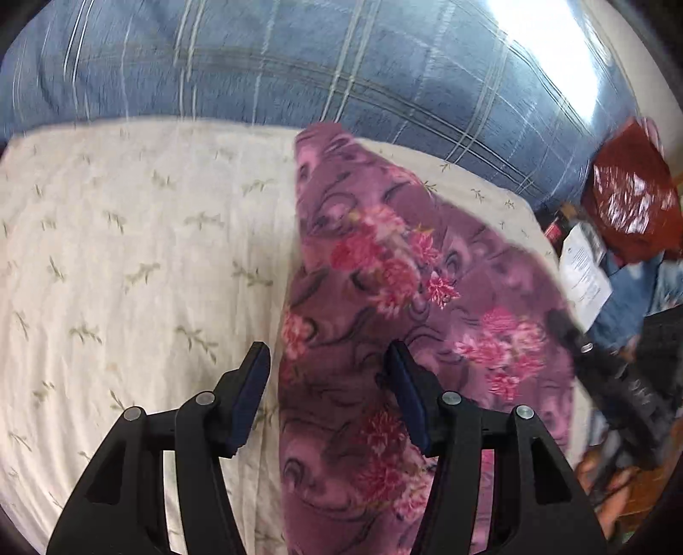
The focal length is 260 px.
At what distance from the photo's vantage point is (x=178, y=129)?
0.582ft

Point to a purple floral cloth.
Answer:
(384, 299)

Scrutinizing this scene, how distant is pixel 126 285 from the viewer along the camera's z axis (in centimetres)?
11.5

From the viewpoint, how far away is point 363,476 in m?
0.091

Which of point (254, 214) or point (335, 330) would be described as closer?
point (335, 330)

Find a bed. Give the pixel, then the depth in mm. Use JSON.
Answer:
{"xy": [128, 265], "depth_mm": 119}

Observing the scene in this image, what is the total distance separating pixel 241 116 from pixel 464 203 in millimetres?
236

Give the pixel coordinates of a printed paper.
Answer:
(583, 273)

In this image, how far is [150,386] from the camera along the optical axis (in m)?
0.099

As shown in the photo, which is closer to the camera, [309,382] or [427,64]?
[309,382]

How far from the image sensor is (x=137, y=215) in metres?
0.133

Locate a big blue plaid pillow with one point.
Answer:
(342, 77)

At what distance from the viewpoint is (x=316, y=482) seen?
8.7 centimetres

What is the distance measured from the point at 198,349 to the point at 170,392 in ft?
0.090

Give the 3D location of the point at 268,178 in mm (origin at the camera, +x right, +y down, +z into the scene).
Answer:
(-47, -76, 181)

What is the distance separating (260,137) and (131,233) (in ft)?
0.452

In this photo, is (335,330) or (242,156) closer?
(335,330)

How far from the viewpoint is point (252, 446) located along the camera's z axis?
106 millimetres

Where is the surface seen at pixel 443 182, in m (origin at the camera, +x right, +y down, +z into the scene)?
(0.118, -0.104, 0.247)

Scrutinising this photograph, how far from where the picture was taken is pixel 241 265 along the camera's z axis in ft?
0.467

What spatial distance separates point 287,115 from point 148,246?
0.548ft
